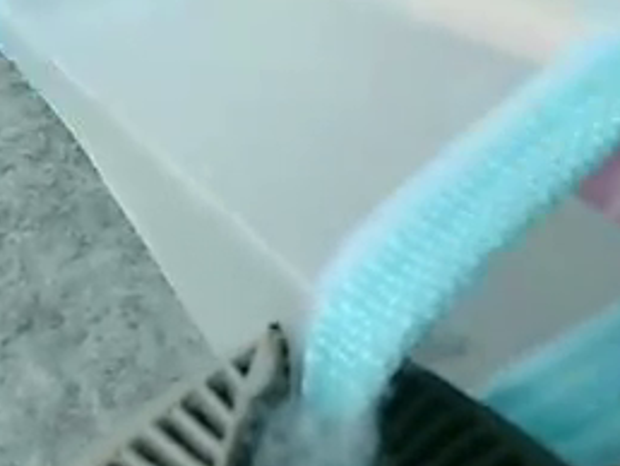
Q1. Tell me the distance between the camera and pixel (155, 188). (in centimetres) Reply in plain English.
A1. In this image, the depth of pixel (155, 188) is roughly 25.1 cm.

Q2. Along the viewing direction, how far away is the pouch at pixel (265, 82)? (in centimetres) Reply in plain English.
A2. The estimated depth of the pouch at pixel (265, 82) from the camera is 25.0 cm.

Q3. Which of these is closer to the viewer: pixel (498, 219) or pixel (306, 205)? Reply in plain English.
A3. In the depth comparison of pixel (498, 219) and pixel (306, 205), the closer one is pixel (498, 219).

Q4. Where along the depth axis is pixel (219, 332), counting from the camera? (in centimetres) Reply in plain English.
A4. Measured from the camera, pixel (219, 332) is 22.8 cm away.

Q5. quick q: pixel (118, 277) under 12 cm from the cam?
A5. No.

Q6. Estimate the distance that separates the pouch at pixel (265, 82) and pixel (303, 99). (in centimetres) Reply in plain English.
A6. Between the pouch at pixel (265, 82) and pixel (303, 99), the distance is 1.2 cm.

Q7. Tell me if pixel (296, 363) is beyond 9.2 cm from the camera.
A7. Yes.

Q8. At what distance from the camera does pixel (303, 99) appear? (in centimetres) Reply in plain English.
A8. Pixel (303, 99) lies at roughly 24.4 cm from the camera.

